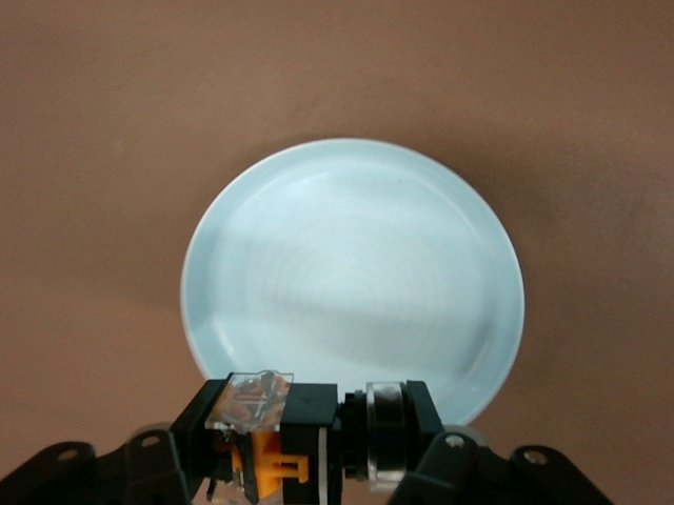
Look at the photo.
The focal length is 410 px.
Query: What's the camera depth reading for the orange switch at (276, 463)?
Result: about 12.6 cm
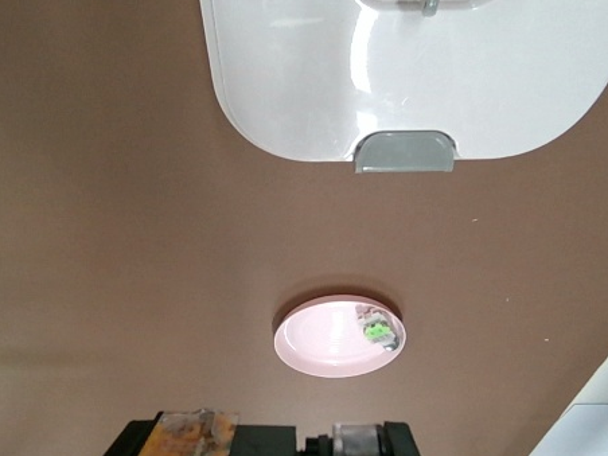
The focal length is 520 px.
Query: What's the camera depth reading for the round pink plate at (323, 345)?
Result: about 74.0 cm
